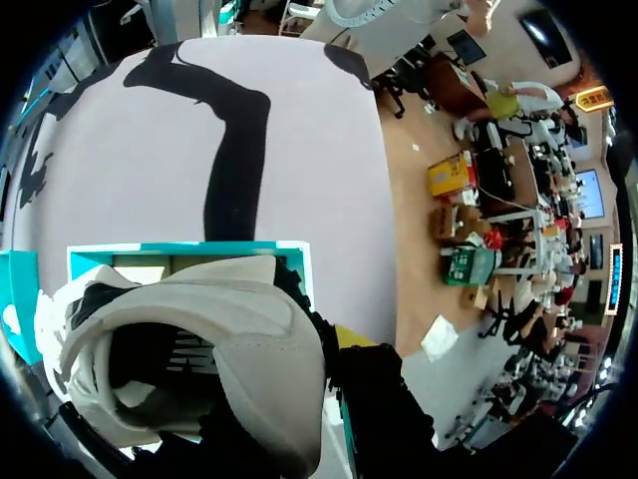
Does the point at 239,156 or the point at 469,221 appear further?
the point at 469,221

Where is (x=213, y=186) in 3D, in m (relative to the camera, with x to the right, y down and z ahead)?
(-0.188, -0.106, 0.342)

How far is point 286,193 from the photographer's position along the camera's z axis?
381 millimetres

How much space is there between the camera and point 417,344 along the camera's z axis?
53.19 inches

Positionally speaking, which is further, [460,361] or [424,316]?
[460,361]

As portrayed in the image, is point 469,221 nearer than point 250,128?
No

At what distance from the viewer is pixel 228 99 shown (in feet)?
1.16

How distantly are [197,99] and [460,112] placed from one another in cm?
272.2

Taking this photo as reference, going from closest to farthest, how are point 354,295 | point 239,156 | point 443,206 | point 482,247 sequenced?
1. point 239,156
2. point 354,295
3. point 482,247
4. point 443,206

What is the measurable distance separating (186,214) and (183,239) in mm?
47

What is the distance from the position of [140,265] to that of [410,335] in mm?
1581

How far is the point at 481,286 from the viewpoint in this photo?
140.9 centimetres

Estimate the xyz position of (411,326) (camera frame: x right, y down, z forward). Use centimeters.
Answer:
(67.9, 59.7, 133.8)

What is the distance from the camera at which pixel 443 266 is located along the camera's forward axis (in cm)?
146.5

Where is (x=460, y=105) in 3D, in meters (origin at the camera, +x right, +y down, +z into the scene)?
(1.648, -1.604, 1.615)

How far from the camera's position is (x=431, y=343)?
1397mm

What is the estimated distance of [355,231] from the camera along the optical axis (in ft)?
1.37

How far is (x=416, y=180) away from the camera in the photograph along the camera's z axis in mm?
1439

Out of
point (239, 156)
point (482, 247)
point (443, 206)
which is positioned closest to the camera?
point (239, 156)

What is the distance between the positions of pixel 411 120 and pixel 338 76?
146.4 cm

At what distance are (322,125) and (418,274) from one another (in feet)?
4.23

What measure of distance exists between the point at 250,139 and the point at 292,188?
13.4 centimetres

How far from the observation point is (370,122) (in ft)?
1.49
